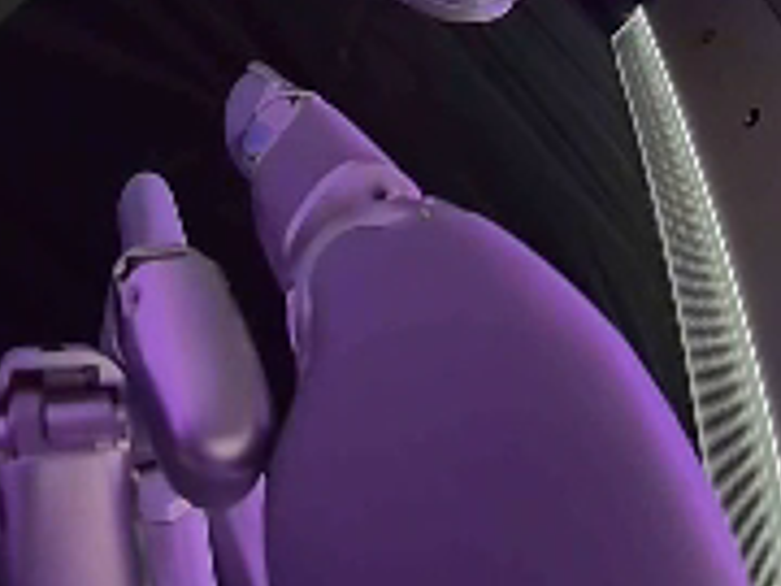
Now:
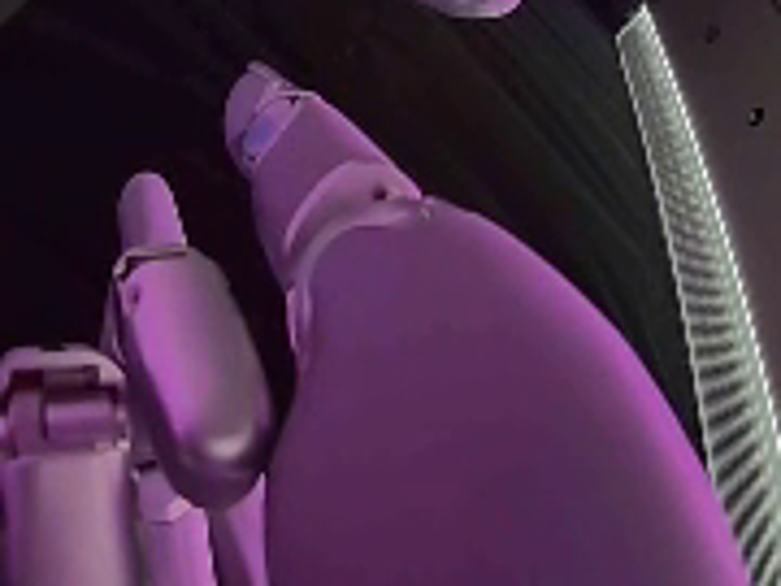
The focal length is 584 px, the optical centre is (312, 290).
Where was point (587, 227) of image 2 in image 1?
[583, 230]
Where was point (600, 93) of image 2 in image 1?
[596, 95]
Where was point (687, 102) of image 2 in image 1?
[683, 104]
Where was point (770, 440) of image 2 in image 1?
[765, 443]
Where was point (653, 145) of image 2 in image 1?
[648, 147]
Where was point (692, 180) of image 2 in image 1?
[687, 182]
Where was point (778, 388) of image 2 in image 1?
[774, 391]
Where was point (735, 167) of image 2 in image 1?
[730, 169]
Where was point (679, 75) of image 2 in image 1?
[674, 78]
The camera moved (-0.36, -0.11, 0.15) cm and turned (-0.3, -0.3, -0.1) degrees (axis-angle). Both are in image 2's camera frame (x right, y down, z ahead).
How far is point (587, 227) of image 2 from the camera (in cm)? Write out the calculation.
Match in image 1: (583, 230)
Lens distortion: too large to triangulate
Depth ≈ 154.2 cm
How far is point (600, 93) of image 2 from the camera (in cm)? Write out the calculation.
Match in image 1: (596, 95)
Lens distortion: too large to triangulate
Depth ≈ 216.9 cm
